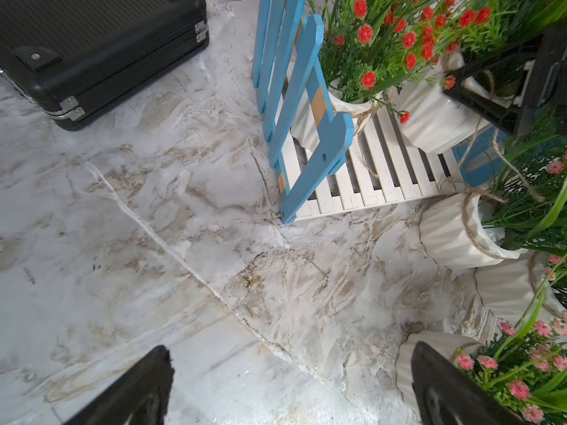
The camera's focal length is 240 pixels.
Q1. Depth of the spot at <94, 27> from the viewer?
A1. 242 millimeters.

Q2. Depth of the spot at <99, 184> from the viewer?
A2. 260 millimeters.

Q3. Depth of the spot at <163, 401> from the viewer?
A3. 85 millimeters.

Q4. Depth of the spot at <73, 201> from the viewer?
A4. 250 millimeters.

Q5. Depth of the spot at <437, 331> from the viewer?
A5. 291 millimeters.

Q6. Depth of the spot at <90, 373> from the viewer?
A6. 212 millimeters.

